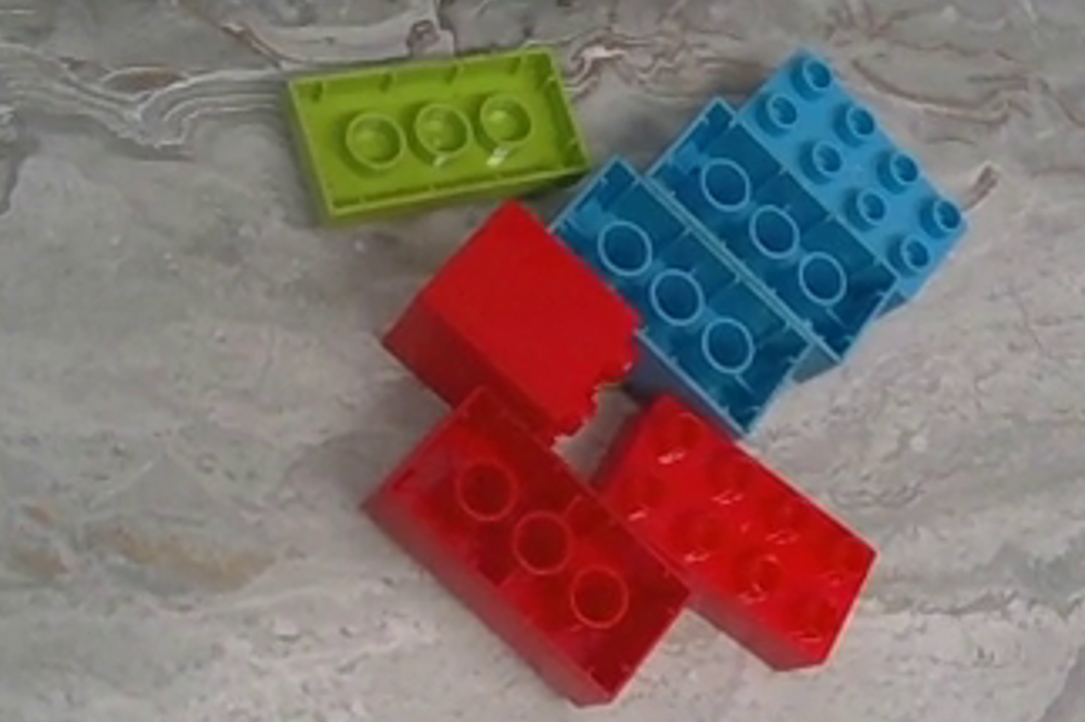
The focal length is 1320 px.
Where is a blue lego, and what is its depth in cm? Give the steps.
Position in the image: (720, 344)
Opposite edges: (569, 209), (763, 404)
Span in pixels = √((763 − 569)² + (404 − 209)²) = 275 px
Real span ≈ 6.2 cm
Distance = focal length × real span ÷ span in pixels = 1320 × 6.2 ÷ 275 = 29.8 cm
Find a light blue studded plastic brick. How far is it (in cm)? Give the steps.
Position in the image: (804, 115)
Opposite edges: (773, 74), (936, 270)
Span in pixels = √((936 − 773)² + (270 − 74)²) = 255 px
Real span ≈ 6.3 cm
Distance = focal length × real span ÷ span in pixels = 1320 × 6.3 ÷ 255 = 32.6 cm
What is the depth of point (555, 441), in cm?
28.1
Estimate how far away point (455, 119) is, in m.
0.30
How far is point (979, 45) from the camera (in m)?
0.38
